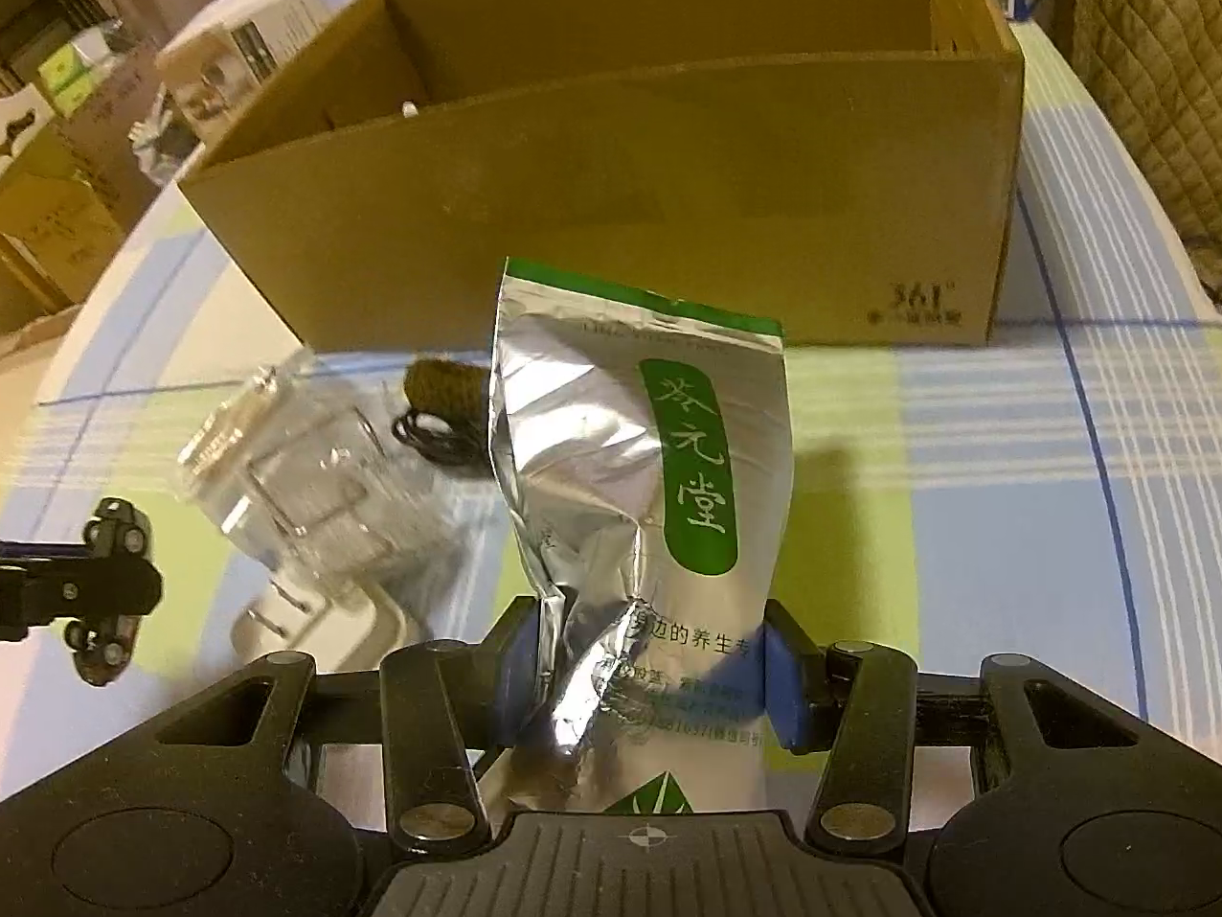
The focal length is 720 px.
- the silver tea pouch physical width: 50mm
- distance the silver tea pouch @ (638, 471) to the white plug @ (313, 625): 159mm
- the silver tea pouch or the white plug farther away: The white plug
